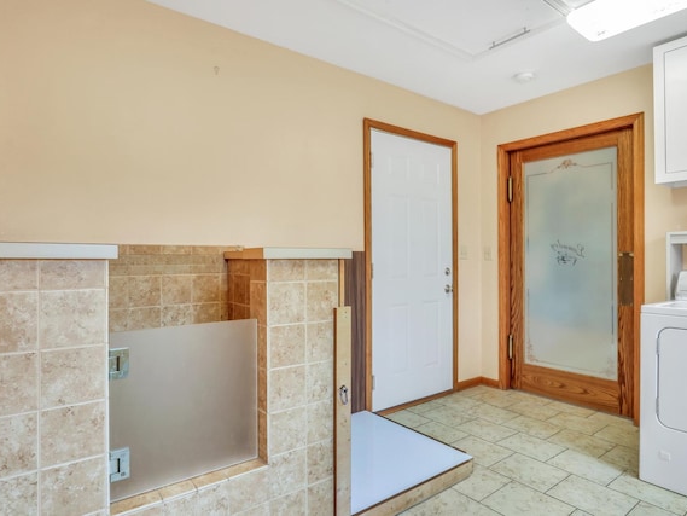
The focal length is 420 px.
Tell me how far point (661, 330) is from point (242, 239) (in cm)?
227

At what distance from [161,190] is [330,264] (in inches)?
44.1

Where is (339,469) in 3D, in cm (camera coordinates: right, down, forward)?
(-1, 83, 163)

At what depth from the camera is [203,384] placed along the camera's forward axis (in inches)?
56.3

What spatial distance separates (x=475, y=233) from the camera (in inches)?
150

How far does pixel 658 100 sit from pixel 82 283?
3095mm

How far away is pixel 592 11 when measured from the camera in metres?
2.09

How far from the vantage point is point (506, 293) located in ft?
12.1

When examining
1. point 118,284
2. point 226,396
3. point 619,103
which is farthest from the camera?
point 619,103

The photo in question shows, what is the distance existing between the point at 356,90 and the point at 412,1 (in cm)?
89

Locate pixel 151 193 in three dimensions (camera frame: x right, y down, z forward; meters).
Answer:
(-0.99, -0.33, 2.14)

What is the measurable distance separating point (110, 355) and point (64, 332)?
0.61 ft

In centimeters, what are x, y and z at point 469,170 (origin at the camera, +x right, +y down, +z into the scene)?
(113, -78, 378)

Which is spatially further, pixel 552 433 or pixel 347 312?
pixel 552 433

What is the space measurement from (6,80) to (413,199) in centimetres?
256

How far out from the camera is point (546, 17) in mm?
2300

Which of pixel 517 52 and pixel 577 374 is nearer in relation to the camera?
pixel 517 52

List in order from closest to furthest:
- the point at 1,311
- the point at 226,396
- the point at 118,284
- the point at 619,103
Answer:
the point at 1,311 < the point at 226,396 < the point at 118,284 < the point at 619,103

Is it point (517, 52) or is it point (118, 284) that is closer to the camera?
point (118, 284)

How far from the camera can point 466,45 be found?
2615 millimetres

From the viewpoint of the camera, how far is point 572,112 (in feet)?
10.6

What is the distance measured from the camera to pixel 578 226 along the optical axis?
3.28 metres

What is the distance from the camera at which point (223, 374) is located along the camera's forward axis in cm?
147
